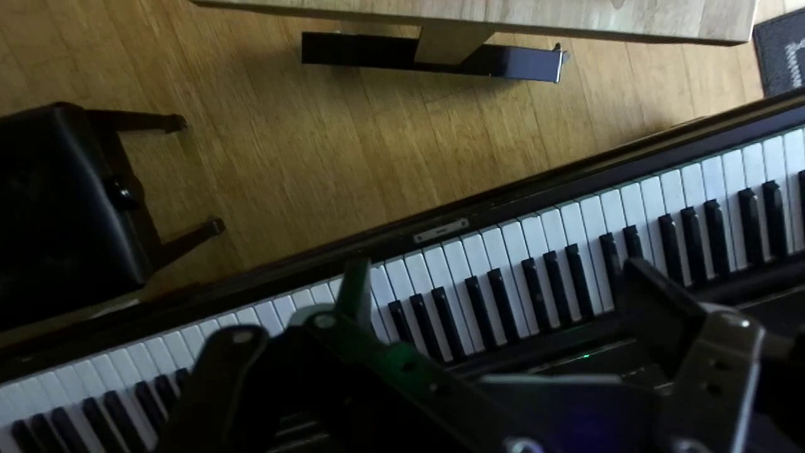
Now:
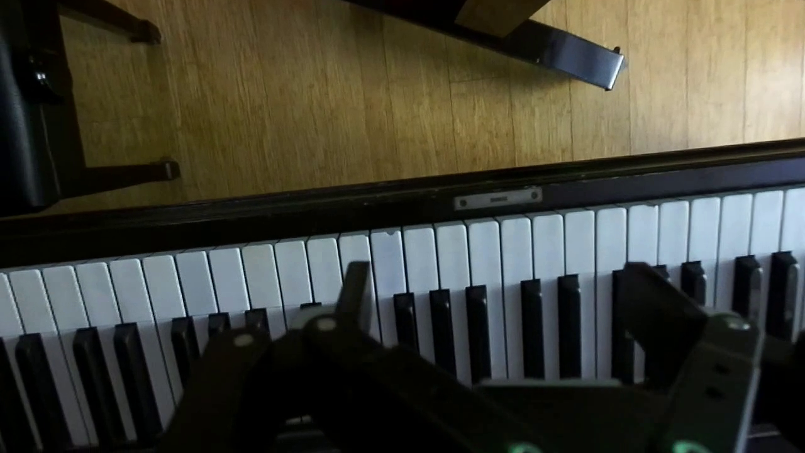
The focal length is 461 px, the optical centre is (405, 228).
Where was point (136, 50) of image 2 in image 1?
[170, 137]
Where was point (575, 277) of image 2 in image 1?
[498, 269]
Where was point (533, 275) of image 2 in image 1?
[472, 274]
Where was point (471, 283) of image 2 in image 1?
[434, 286]
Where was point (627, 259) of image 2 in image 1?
[529, 252]
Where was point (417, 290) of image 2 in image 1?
[402, 298]
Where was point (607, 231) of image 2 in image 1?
[511, 237]
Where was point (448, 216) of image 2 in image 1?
[412, 248]
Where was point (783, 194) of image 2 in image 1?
[619, 190]
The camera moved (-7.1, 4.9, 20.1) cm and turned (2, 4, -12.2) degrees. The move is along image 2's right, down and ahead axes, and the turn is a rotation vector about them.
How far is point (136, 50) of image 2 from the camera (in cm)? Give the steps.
In image 1: (170, 137)
Lens distortion: small
Without the rotation = (170, 137) rotated by (-2, -4, 12.2) degrees = (154, 98)
Shift in y = 98 - 50 = 48 px
Pixels from centre = 98 - 228 = -130 px
Depth = (focal length · move down - pixels from centre · move ahead) / shift = (461 · 4.9 - (-130) · 20.1) / 48 = (2258.9 - (-2613)) / 48 = 4871.9 / 48 = 101.5 cm
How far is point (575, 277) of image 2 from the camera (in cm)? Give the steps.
In image 1: (498, 269)
Lens distortion: small
Without the rotation = (498, 269) rotated by (-2, -4, 12.2) degrees = (453, 300)
Shift in x = 453 - 575 = -122 px
Pixels from centre = 453 - 405 = 48 px
Depth = (focal length · move right - pixels from centre · move ahead) / shift = (461 · (-7.1) - 48 · 20.1) / (-122) = (-3273.1 - 964.8) / (-122) = -4237.9 / (-122) = 34.7 cm
